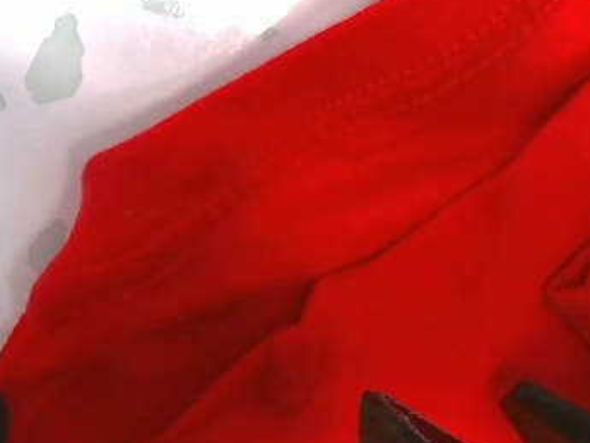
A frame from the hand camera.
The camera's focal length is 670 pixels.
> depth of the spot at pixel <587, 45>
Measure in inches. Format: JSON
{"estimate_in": 6.2}
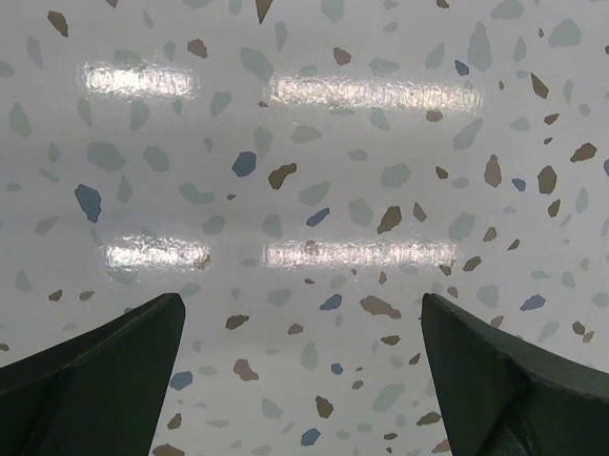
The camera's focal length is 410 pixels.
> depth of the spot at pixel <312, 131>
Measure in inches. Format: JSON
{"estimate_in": 9.4}
